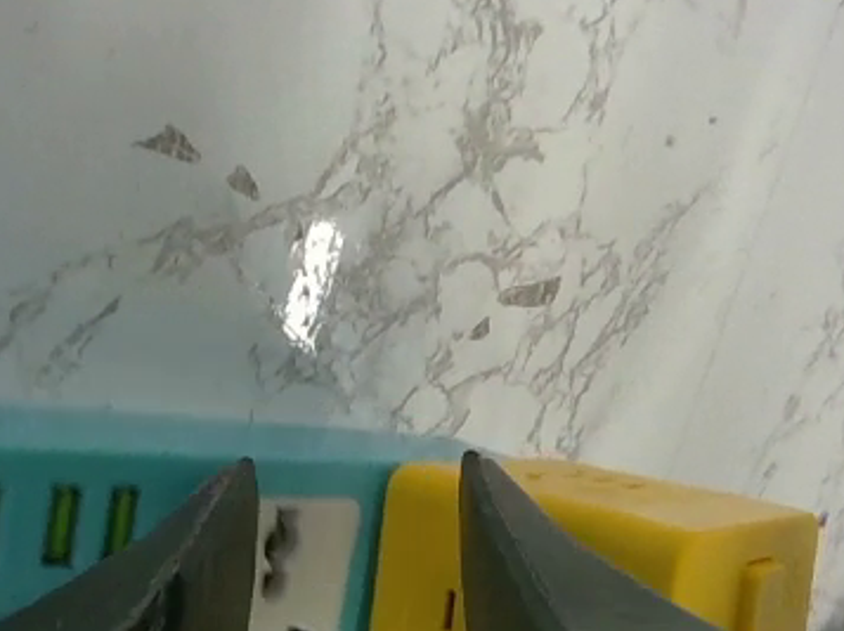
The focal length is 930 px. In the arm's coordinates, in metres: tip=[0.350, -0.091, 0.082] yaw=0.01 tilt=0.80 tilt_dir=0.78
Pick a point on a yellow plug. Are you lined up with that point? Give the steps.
Yellow plug: pixel (731, 556)
Going straight down, the gripper lands at: (151, 354)
Error right in the picture ~ 0.048 m
Error up in the picture ~ -0.012 m
Picture right, in the arm's axes = (cos(yaw), sin(yaw)) = (cos(0.01), sin(0.01)) = (1.000, 0.010)
Picture up, in the arm's axes = (-sin(yaw), cos(yaw)) = (-0.010, 1.000)
Move = error right * picture right + error up * picture up = 0.048 * (1.000, 0.010) + (-0.012) * (-0.010, 1.000) = (0.048, -0.012) m
New position = tip + move = (0.350, -0.091) + (0.048, -0.012) = (0.398, -0.103) m
Length of the move = sqrt(0.048**2 + (-0.012)**2) = 0.049 m
Lined up (within 0.02 m)? 0.049 >= 0.02, so no
